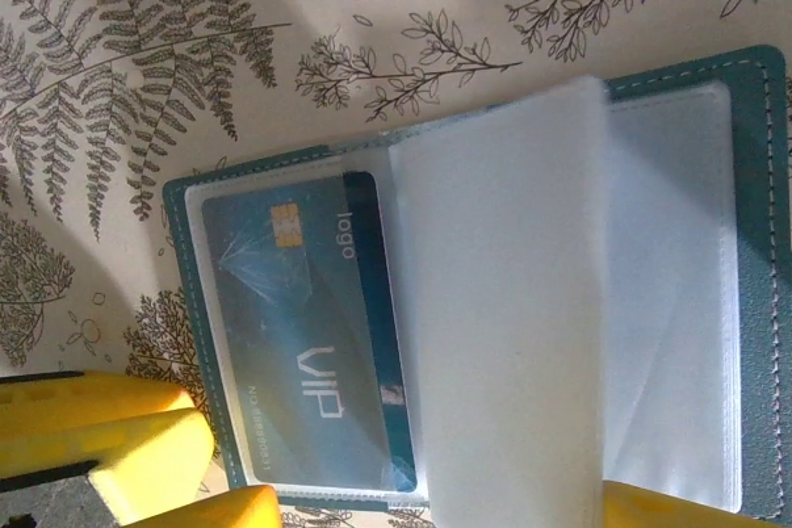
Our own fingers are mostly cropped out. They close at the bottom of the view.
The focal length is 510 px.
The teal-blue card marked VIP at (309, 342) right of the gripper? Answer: no
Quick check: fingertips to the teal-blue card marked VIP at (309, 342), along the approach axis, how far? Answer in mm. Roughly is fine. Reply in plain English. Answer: Roughly 54 millimetres ahead of the tips.
